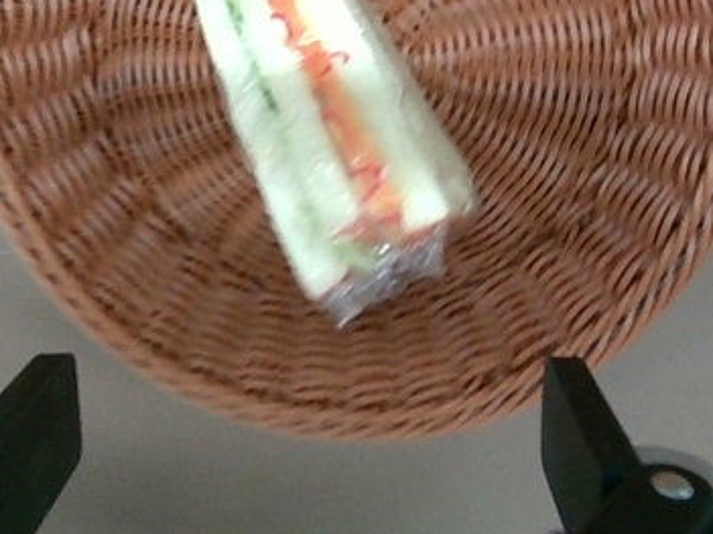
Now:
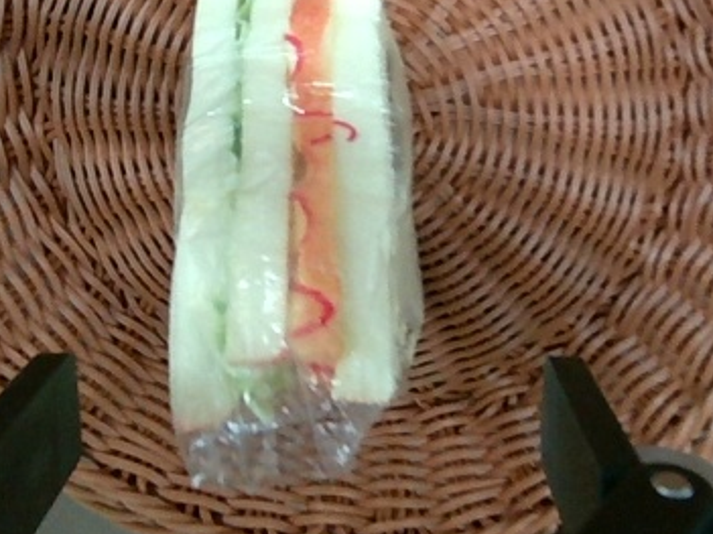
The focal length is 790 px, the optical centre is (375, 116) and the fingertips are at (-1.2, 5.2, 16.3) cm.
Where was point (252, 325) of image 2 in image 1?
[330, 205]
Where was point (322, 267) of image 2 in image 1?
[363, 150]
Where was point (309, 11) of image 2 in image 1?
out of view
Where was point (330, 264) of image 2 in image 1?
[366, 145]
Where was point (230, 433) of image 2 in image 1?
[350, 284]
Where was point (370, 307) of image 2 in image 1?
[406, 160]
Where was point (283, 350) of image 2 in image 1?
[359, 213]
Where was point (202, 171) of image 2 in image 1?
[255, 131]
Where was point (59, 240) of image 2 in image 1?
[191, 258]
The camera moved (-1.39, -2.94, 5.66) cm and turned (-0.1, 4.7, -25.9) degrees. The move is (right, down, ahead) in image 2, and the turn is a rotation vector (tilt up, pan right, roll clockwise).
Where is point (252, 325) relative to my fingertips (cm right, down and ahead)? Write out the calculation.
Match in image 1: (330, 205)
Lens distortion: small
Corrected for the turn = (330, 205) rotated by (0.1, -4.7, 25.9) degrees = (232, 161)
Disparity in y = 161 - 325 = -164 px
Pixels from centre = 161 - 116 = 45 px
Depth = (focal length * move down - pixels from centre * move ahead) / disparity = (790 * (-2.94) - 45 * 5.66) / (-164) = (-2322.6 - 254.7) / (-164) = -2577.3 / (-164) = 15.7 cm
Right of the camera = (x - centre x) * depth / focal length = (252 - 375) * 15.7 / 790 = -2.4 cm
Down from the camera = (y - centre y) * depth / focal length = (325 - 116) * 15.7 / 790 = 4.2 cm
Offset = (right, down, depth) - fingertips = (-2.4, 4.2, 15.7) - (-1.2, 5.2, 16.3) = (-1.2, -1.0, -0.6) cm
Would the fingertips close on that exact spot? maybe
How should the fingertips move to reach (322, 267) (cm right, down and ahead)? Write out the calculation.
Match in image 1: (363, 150)
Lens distortion: small
Corrected for the turn = (363, 150) rotated by (0.1, -4.7, 25.9) degrees = (287, 126)
Disparity in y = 126 - 267 = -141 px
Pixels from centre = 126 - 116 = 10 px
Depth = (focal length * move down - pixels from centre * move ahead) / disparity = (790 * (-2.94) - 10 * 5.66) / (-141) = (-2322.6 - 56.6) / (-141) = -2379.2 / (-141) = 16.9 cm
Right of the camera = (x - centre x) * depth / focal length = (322 - 375) * 16.9 / 790 = -1.1 cm
Down from the camera = (y - centre y) * depth / focal length = (267 - 116) * 16.9 / 790 = 3.2 cm
Offset = (right, down, depth) - fingertips = (-1.1, 3.2, 16.9) - (-1.2, 5.2, 16.3) = (0.1, -2.0, 0.6) cm
Would the fingertips close on that exact spot? no
